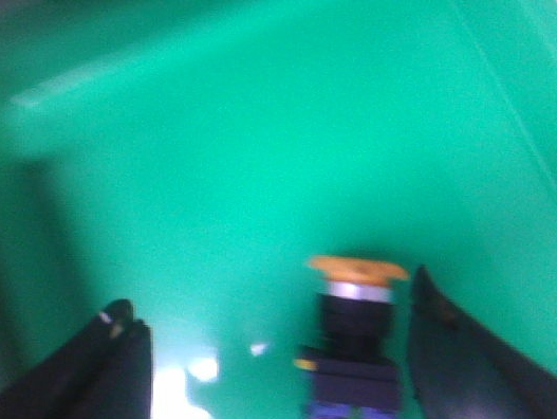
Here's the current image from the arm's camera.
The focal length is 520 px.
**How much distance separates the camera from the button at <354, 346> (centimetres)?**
19.7 centimetres.

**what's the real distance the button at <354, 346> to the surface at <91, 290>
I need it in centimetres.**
11.1 centimetres.

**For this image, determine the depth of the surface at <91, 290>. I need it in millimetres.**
220 millimetres.

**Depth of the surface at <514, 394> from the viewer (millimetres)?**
75 millimetres.

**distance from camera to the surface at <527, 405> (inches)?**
2.8 inches.

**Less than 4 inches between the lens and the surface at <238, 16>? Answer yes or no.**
No.

